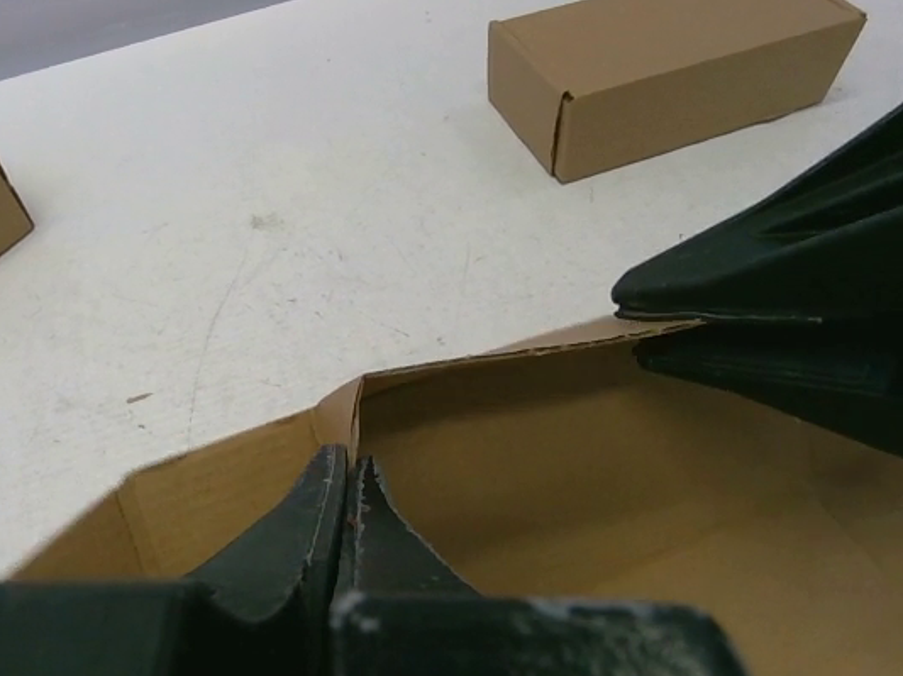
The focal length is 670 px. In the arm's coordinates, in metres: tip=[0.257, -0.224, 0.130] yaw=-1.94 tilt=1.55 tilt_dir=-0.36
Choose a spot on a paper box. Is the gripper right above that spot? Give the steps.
Paper box: at (617, 78)
Where the gripper would land: (382, 635)
Offset right in the picture ≈ 0.126 m
Offset up in the picture ≈ 0.265 m
Picture right, in the arm's axes = (cos(yaw), sin(yaw)) = (cos(-1.94), sin(-1.94)) = (-0.361, -0.933)
Picture up, in the arm's axes = (-sin(yaw), cos(yaw)) = (0.933, -0.361)
Move = offset right × picture right + offset up × picture up = 0.126 × (-0.361, -0.933) + 0.265 × (0.933, -0.361) = (0.202, -0.213) m
Target = tip + move = (0.257, -0.224) + (0.202, -0.213) = (0.459, -0.437) m
Distance to move = √(0.202² + (-0.213)²) = 0.294 m
Lined up (within 0.02 m)? 0.294 ≥ 0.02, so no
